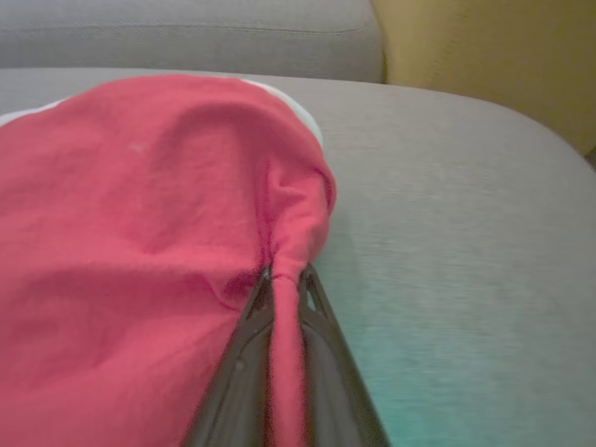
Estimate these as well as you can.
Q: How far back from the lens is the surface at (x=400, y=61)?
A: 16.8 in
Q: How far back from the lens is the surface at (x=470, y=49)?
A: 13.5 in
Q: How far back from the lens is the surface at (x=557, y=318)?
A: 5.6 in
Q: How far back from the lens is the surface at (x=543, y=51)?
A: 13.0 in
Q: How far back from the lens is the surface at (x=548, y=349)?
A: 5.2 in
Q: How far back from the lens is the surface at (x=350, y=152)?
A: 7.9 in
